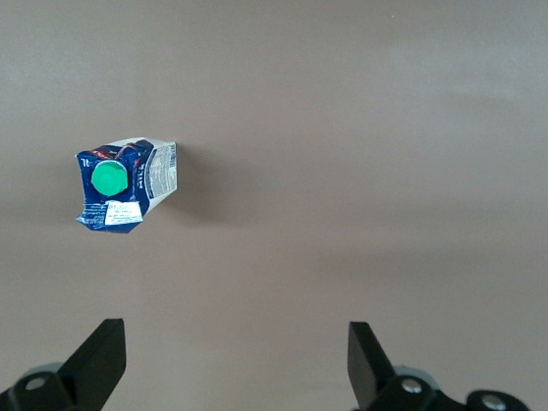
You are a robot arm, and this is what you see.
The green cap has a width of 3.3 cm.
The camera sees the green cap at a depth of 35.2 cm.
